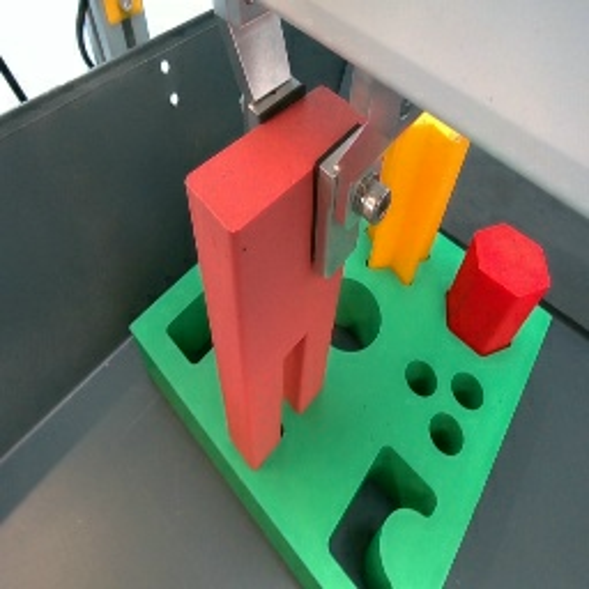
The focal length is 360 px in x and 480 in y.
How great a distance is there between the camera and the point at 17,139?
0.219 metres

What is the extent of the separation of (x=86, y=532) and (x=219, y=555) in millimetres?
91

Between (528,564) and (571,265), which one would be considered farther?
(571,265)

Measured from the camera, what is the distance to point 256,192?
4.33 inches

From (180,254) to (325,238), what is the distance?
235mm

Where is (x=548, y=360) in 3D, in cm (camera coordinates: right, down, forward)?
(23.3, 4.4, 31.7)

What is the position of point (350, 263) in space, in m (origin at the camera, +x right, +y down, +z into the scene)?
(0.052, -0.019, 0.297)

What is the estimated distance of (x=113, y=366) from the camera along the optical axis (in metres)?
0.298

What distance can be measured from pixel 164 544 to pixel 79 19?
0.300 metres

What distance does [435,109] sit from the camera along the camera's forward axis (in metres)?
0.072

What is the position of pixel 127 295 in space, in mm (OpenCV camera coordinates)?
(-135, 1, 302)

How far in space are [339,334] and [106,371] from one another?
0.199 metres

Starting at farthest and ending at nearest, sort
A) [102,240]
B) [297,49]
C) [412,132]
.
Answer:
[297,49] > [102,240] > [412,132]

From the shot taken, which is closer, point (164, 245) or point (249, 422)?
point (249, 422)

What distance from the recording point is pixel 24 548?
0.233 meters

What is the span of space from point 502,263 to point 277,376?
163mm

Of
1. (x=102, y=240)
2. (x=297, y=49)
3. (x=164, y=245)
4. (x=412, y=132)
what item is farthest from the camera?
(x=297, y=49)

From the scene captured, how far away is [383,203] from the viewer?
0.118 meters

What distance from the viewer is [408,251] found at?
0.272 meters

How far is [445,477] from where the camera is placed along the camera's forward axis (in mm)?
216

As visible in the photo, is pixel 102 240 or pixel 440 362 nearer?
pixel 440 362

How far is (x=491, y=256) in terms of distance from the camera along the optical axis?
0.771ft

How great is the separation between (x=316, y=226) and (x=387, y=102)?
0.125 feet
